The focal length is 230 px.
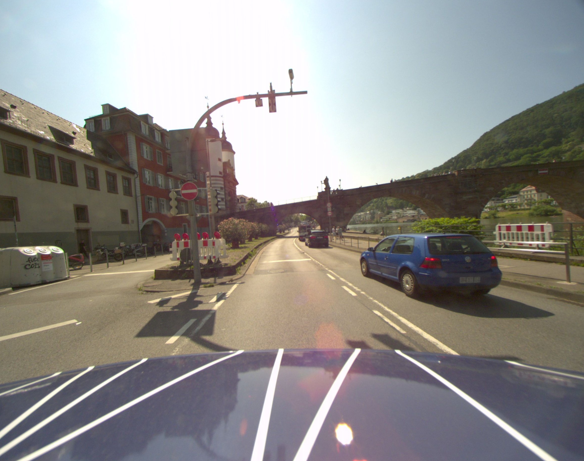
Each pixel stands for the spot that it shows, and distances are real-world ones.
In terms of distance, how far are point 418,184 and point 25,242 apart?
191 ft

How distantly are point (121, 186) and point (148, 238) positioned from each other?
8.61 metres

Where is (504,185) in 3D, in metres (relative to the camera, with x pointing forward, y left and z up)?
(48.72, -43.20, 9.18)

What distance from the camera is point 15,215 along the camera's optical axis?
15117 millimetres

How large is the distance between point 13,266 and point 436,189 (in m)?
59.1

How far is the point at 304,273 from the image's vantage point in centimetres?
966

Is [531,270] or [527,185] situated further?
[527,185]

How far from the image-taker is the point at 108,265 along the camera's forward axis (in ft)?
52.2

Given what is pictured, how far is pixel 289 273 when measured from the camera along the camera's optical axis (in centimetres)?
939

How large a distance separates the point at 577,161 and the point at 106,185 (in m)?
79.9

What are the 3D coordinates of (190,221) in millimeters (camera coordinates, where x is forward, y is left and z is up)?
(40134, 18303, 1597)

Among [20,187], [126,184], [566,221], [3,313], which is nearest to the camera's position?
[3,313]

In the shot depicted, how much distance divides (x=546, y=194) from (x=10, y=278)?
84433mm

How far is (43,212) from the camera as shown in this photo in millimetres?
16902

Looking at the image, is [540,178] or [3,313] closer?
[3,313]

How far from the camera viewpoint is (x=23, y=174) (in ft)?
52.4

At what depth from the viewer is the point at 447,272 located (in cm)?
423

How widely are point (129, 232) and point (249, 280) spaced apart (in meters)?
25.2

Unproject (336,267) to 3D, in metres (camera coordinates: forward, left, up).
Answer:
(11.00, -2.14, -1.79)

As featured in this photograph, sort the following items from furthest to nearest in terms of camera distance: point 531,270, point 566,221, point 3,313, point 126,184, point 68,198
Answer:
point 566,221 → point 126,184 → point 68,198 → point 531,270 → point 3,313

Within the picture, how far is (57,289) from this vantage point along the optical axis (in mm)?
8068

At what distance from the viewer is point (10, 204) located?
1492 centimetres

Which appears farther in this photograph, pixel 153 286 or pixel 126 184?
pixel 126 184
